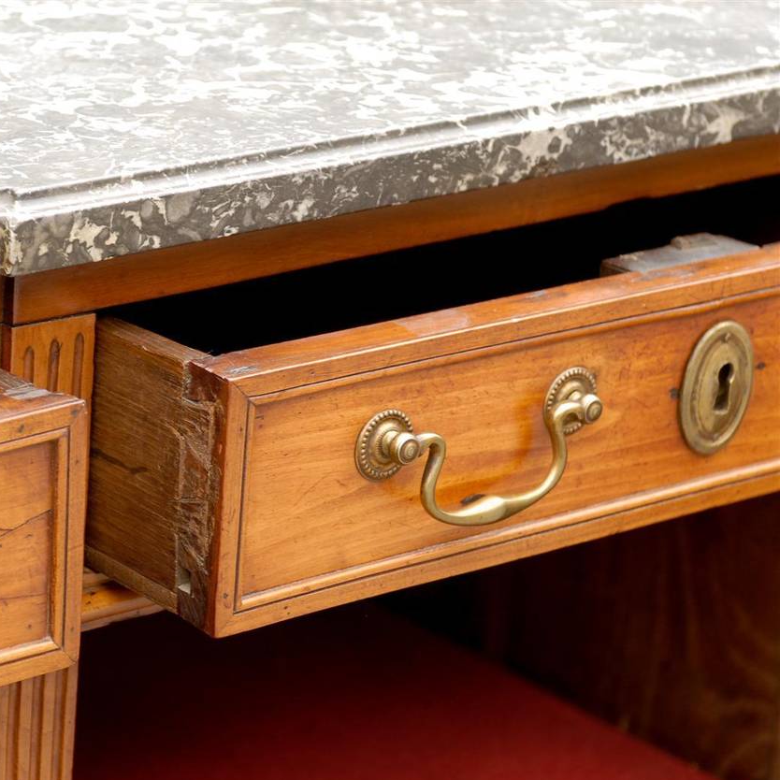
How far away does the brass bail handle near (483, 509) sit from the point where this was shot?
(A) 0.957 metres
(B) 0.302 metres
(C) 0.538 metres
A

Guess how far the drawer lock plate is from the lens.
(A) 0.506 metres
(B) 0.249 metres
(C) 2.101 metres
(D) 1.031 metres
D

Is the spot at (518, 356) less than 0.6 metres out from the lens?
(A) No
(B) Yes
A

Measure how far the drawer lock plate near (716, 386) and the brass bail handle near (483, 509) are from each other.
(A) 0.718 metres
(B) 0.410 metres
(C) 0.133 metres
(D) 0.234 metres
C

